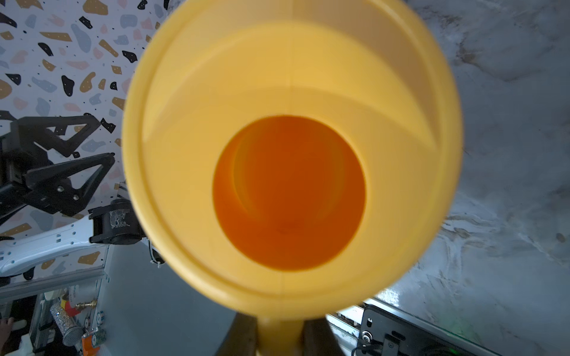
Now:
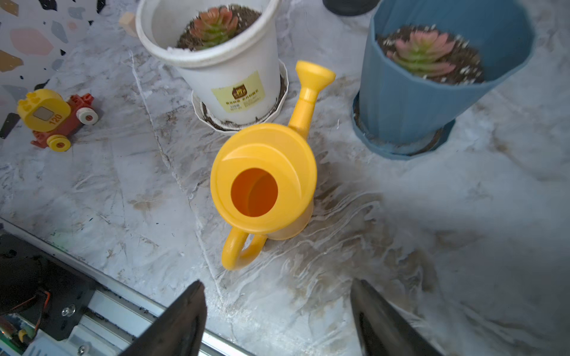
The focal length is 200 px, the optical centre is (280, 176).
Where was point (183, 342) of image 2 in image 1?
on the gripper
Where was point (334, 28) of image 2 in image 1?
out of view
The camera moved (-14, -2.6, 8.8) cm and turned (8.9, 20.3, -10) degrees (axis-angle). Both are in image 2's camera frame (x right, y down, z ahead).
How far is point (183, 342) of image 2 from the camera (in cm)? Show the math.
In image 1: it moves with the camera, so can't triangulate
Estimated depth ≈ 7.8 cm
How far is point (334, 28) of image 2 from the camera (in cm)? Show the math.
In image 1: out of view, so can't triangulate
Estimated depth ≈ 37.0 cm
